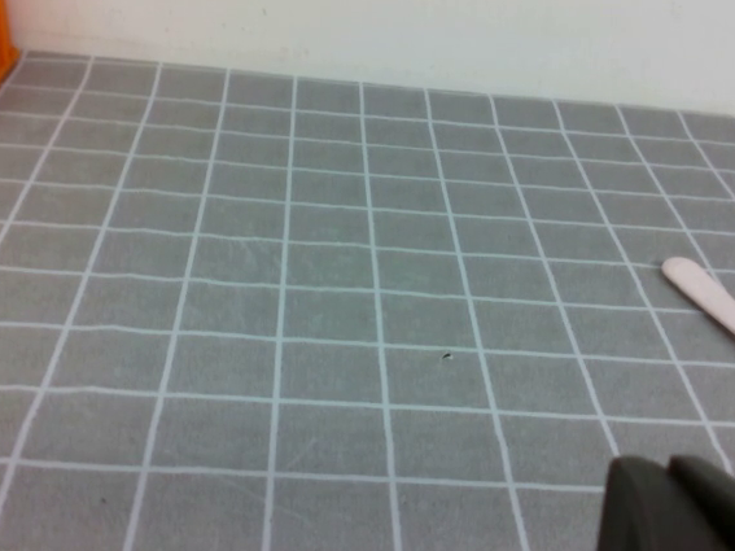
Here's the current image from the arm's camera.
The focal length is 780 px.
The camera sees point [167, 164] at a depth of 46 cm.
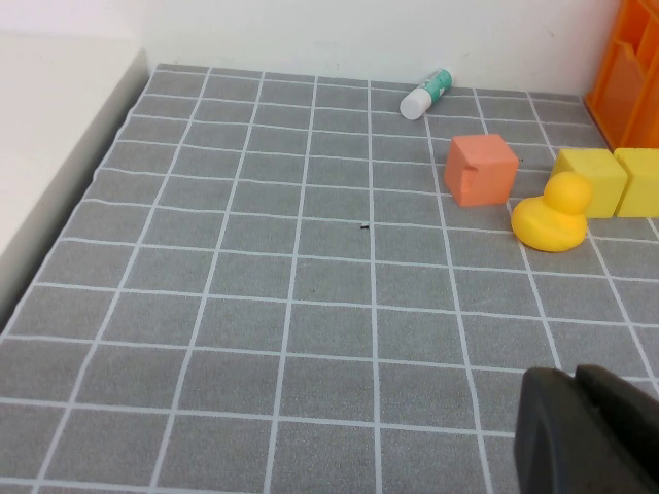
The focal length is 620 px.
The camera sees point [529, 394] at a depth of 11 cm.
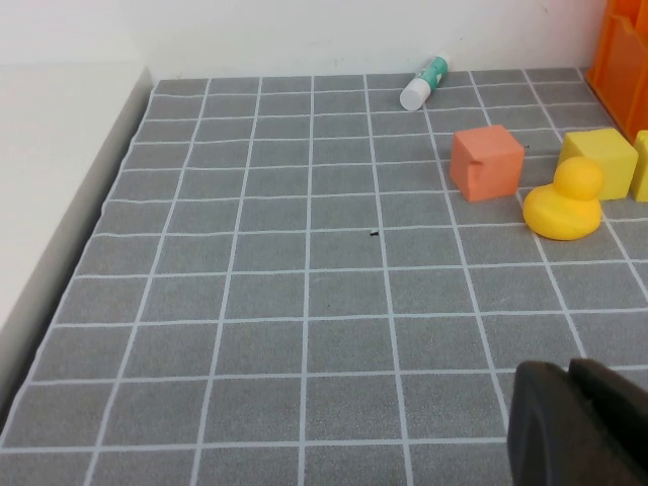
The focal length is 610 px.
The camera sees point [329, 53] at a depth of 62 cm.
